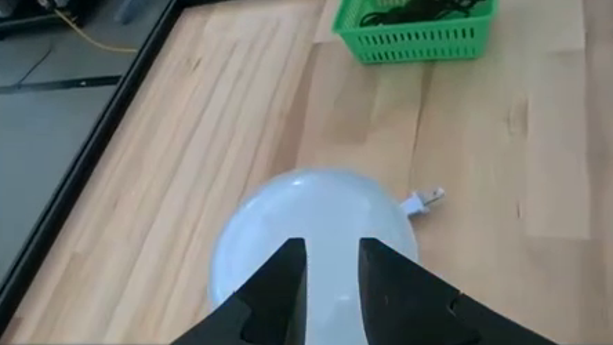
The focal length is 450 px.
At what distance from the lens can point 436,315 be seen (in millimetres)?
68

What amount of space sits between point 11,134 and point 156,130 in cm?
227.3

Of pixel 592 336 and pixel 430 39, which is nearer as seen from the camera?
pixel 592 336

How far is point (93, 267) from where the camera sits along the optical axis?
450 millimetres

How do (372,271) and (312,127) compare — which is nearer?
(372,271)

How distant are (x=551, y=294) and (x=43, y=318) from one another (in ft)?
1.480

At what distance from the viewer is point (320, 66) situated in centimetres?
51.0

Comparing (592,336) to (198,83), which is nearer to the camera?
(592,336)

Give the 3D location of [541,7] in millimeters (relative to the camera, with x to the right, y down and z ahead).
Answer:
(233, -163, 450)

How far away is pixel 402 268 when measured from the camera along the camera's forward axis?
0.087 metres

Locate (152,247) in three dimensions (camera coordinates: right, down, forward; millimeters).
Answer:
(-154, 75, 440)

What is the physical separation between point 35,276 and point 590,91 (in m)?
0.570

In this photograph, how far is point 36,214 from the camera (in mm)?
1898

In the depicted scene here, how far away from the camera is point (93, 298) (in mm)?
426

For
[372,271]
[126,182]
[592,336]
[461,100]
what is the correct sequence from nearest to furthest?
[372,271], [592,336], [461,100], [126,182]

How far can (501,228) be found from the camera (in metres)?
0.338

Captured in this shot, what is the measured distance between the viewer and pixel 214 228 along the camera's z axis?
0.428m

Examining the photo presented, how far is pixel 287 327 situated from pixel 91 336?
1.346 ft

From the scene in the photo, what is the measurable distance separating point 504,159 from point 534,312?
0.415 feet

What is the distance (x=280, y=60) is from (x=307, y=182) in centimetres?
36.8

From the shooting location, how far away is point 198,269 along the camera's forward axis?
0.407 m

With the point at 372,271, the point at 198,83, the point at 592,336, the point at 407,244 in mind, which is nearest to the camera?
the point at 372,271

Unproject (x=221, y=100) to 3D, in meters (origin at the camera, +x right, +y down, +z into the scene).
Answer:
(-0.102, -0.087, 0.536)
